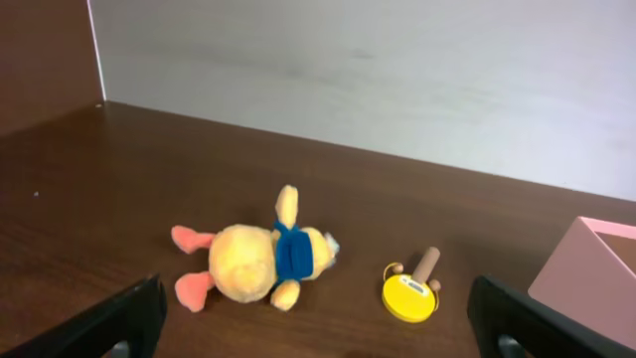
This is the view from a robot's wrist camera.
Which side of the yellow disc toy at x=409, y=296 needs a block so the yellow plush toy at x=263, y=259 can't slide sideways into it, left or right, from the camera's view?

left

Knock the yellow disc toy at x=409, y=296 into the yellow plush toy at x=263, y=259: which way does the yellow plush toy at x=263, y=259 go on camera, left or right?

left

